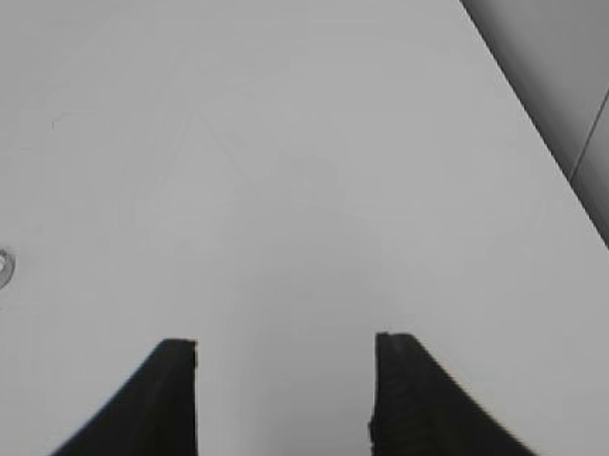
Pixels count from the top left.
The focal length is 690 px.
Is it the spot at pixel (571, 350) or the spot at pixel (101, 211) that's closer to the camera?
spot at pixel (571, 350)
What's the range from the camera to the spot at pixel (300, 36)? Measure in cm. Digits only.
55.5
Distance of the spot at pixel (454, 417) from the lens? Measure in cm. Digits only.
8.9
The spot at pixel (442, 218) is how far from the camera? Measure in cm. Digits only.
44.1
